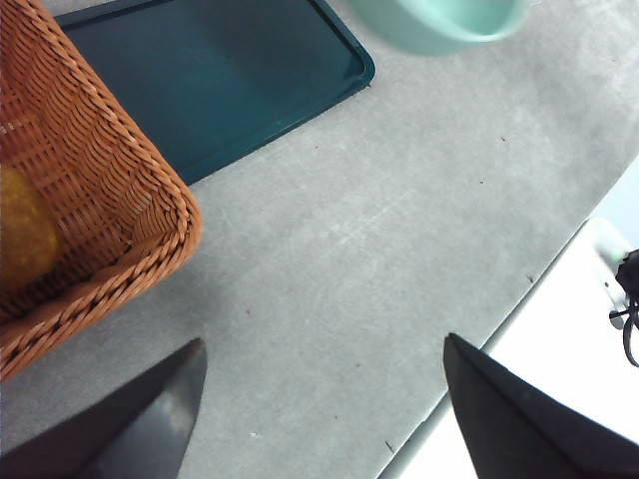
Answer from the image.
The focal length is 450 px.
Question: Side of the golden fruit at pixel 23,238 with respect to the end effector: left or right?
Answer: left

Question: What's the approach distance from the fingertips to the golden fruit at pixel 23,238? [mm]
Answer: 122

